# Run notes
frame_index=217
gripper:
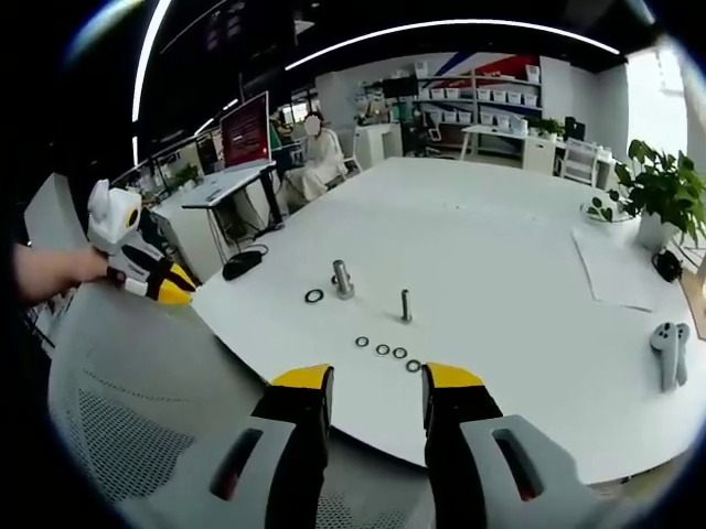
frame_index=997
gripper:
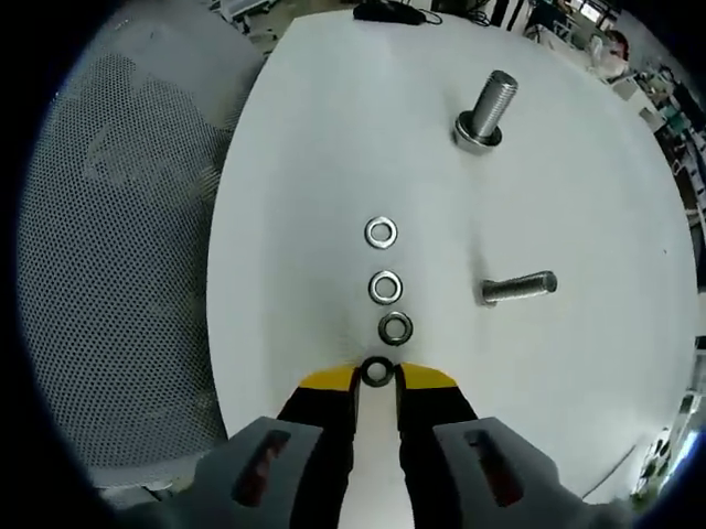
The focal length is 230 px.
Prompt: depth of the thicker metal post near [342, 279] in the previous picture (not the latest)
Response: about 374 millimetres

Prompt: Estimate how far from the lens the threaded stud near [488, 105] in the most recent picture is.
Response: about 107 millimetres

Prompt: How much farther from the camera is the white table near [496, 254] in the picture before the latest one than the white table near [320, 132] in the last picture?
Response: 265 millimetres

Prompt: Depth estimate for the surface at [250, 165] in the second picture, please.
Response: about 152 millimetres

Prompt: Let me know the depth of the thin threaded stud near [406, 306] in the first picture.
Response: about 312 millimetres

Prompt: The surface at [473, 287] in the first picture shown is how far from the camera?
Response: about 362 millimetres

